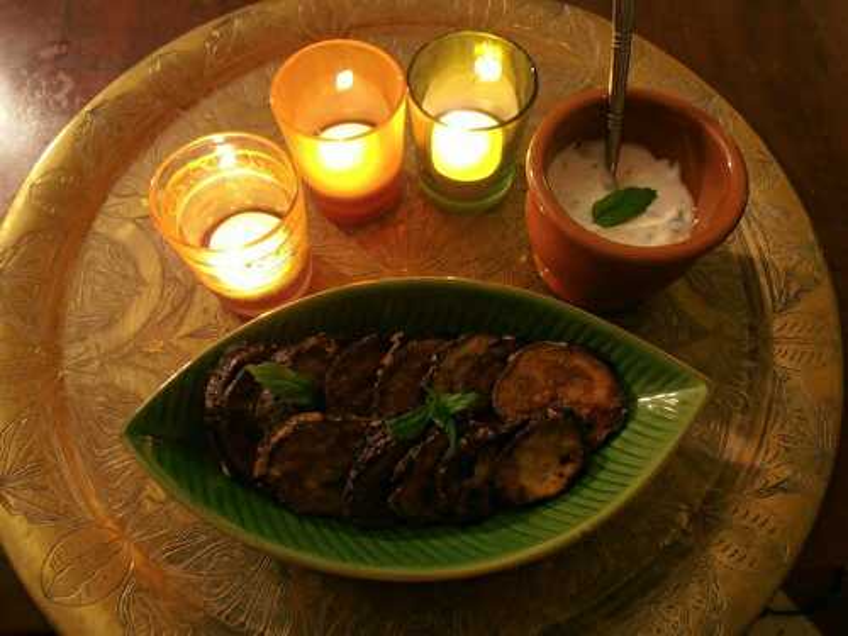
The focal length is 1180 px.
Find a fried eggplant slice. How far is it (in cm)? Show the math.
Pixel: (234, 407)
Opposite edges: (233, 474), (238, 345)
Size in pixels = sqrt((238 - 233)^2 + (474 - 345)^2) = 129 px
True size ≈ 5.5 cm
Depth = focal length * true size / size in pixels = 1180 * 5.5 / 129 = 50.3 cm
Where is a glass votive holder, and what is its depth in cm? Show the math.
Pixel: (345, 126)
Opposite edges: (326, 41), (365, 221)
Size in pixels = sqrt((365 - 326)^2 + (221 - 41)^2) = 184 px
True size ≈ 9.0 cm
Depth = focal length * true size / size in pixels = 1180 * 9.0 / 184 = 57.7 cm
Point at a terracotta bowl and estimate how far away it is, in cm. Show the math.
Pixel: (618, 262)
Opposite edges: (545, 278), (714, 121)
Size in pixels = sqrt((714 - 545)^2 + (278 - 121)^2) = 231 px
True size ≈ 10.5 cm
Depth = focal length * true size / size in pixels = 1180 * 10.5 / 231 = 53.6 cm
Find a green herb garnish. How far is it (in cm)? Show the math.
Pixel: (433, 416)
Opposite edges: (392, 431), (479, 399)
Size in pixels = sqrt((479 - 392)^2 + (431 - 399)^2) = 93 px
True size ≈ 3.8 cm
Depth = focal length * true size / size in pixels = 1180 * 3.8 / 93 = 48.2 cm
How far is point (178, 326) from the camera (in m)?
0.58
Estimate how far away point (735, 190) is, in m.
0.52
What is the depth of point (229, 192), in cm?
58.2
